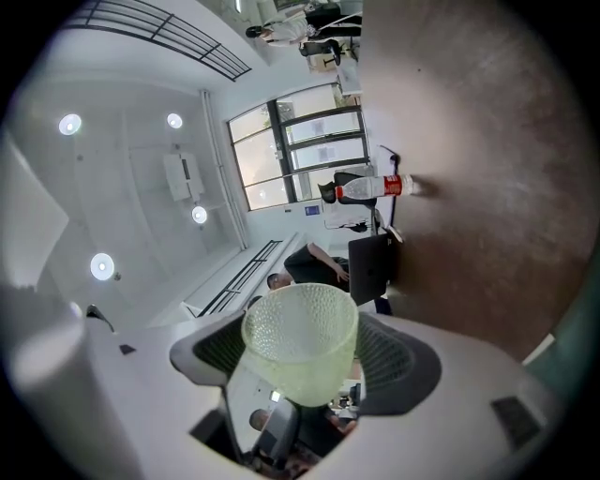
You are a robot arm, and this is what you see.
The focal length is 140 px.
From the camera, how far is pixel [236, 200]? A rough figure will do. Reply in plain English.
The z-distance from the camera to pixel [236, 200] is 4.6 m.
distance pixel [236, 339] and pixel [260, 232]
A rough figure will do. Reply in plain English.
The segment joining pixel [236, 339] and pixel [260, 232] has a length of 5.2 m.
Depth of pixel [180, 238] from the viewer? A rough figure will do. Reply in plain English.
The z-distance from the camera to pixel [180, 238] is 3.5 m.
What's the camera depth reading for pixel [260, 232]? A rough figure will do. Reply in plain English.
The camera sees pixel [260, 232] at a depth of 5.0 m.
